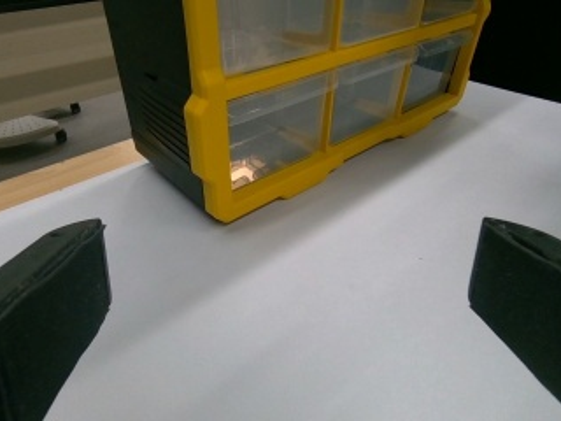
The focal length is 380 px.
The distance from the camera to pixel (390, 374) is 222 mm.
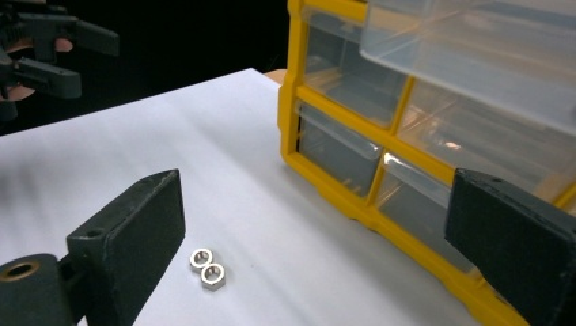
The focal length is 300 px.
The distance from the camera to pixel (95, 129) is 445 mm.
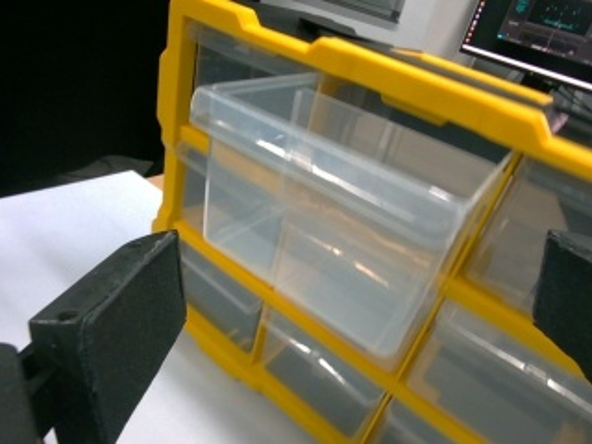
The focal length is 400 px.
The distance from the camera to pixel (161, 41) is 1641 mm.
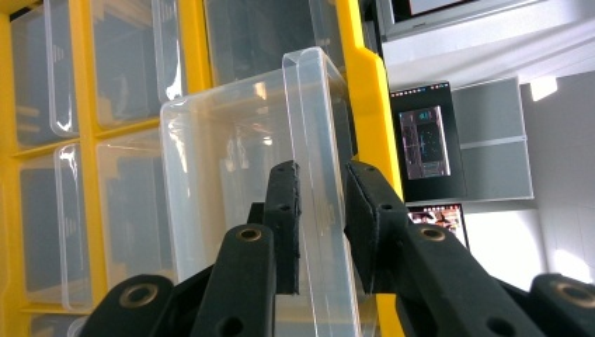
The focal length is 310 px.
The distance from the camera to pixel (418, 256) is 65 mm.
